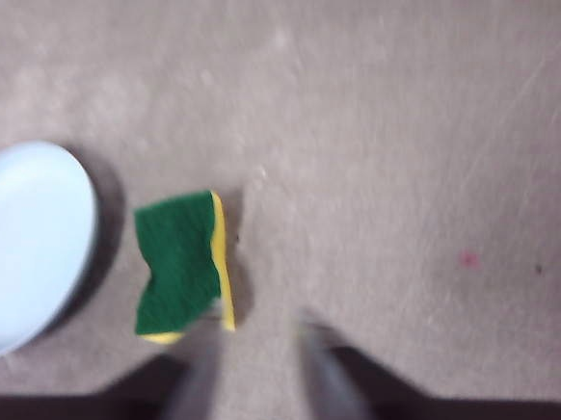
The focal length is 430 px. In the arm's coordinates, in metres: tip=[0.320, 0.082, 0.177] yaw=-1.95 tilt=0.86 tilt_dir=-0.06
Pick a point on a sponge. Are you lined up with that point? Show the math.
Sponge: at (180, 230)
Where the gripper would land if lowered straight down: (344, 374)
Gap right in the picture ≈ -0.103 m
Gap up in the picture ≈ 0.097 m
Picture right, in the arm's axes = (cos(yaw), sin(yaw)) = (cos(-1.95), sin(-1.95)) = (-0.370, -0.929)
Picture up, in the arm's axes = (-sin(yaw), cos(yaw)) = (0.929, -0.370)
Move = gap right · picture right + gap up · picture up = -0.103 · (-0.370, -0.929) + 0.097 · (0.929, -0.370) = (0.128, 0.060) m
Target = tip + move = (0.320, 0.082) + (0.128, 0.060) = (0.448, 0.142) m
Distance to move = √(0.128² + 0.060²) = 0.141 m
Lined up (within 0.02 m)? 0.141 ≥ 0.02, so no
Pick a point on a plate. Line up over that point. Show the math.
Plate: at (22, 219)
Where the gripper would land if lowered straight down: (344, 374)
Gap right in the picture ≈ -0.290 m
Gap up in the picture ≈ 0.148 m
Picture right, in the arm's axes = (cos(yaw), sin(yaw)) = (cos(-1.95), sin(-1.95)) = (-0.370, -0.929)
Picture up, in the arm's axes = (-sin(yaw), cos(yaw)) = (0.929, -0.370)
Move = gap right · picture right + gap up · picture up = -0.290 · (-0.370, -0.929) + 0.148 · (0.929, -0.370) = (0.245, 0.215) m
Target = tip + move = (0.320, 0.082) + (0.245, 0.215) = (0.565, 0.297) m
Distance to move = √(0.245² + 0.215²) = 0.326 m
Lined up already (within 0.02 m)? 0.326 ≥ 0.02, so no
